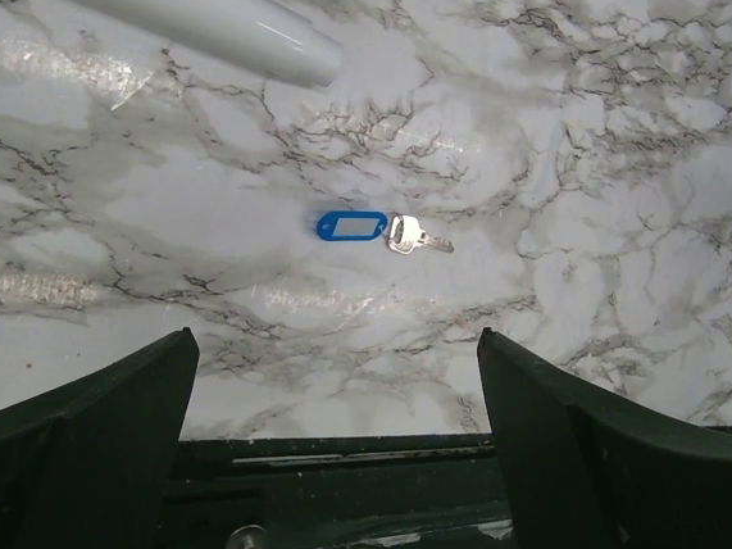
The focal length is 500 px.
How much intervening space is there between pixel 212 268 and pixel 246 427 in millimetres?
108

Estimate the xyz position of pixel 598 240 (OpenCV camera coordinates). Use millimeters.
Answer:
(189, -28, 411)

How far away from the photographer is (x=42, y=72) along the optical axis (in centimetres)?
23.7

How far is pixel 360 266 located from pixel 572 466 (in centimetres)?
25.0

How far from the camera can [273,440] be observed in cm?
33.3

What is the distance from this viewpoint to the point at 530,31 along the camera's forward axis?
0.340 metres

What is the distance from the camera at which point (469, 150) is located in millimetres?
342

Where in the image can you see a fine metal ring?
(394,234)

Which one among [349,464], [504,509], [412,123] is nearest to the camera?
[412,123]

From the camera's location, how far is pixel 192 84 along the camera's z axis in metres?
0.264

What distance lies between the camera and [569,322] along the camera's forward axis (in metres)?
0.420

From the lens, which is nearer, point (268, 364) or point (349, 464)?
point (268, 364)

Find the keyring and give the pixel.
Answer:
[360, 228]

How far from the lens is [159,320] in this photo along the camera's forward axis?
28.5 centimetres

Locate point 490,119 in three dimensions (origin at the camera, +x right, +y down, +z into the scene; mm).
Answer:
(85, -105, 343)

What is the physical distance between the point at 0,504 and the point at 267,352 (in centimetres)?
25.0

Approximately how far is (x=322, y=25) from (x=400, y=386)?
0.795ft

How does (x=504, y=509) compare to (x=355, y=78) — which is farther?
(x=504, y=509)

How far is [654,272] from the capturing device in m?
0.449
